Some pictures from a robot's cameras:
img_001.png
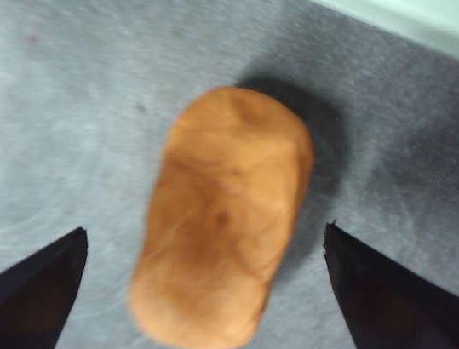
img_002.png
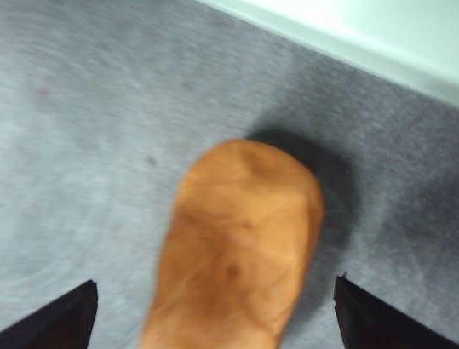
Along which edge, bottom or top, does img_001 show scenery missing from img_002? bottom
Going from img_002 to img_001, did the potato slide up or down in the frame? up
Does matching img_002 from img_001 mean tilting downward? no
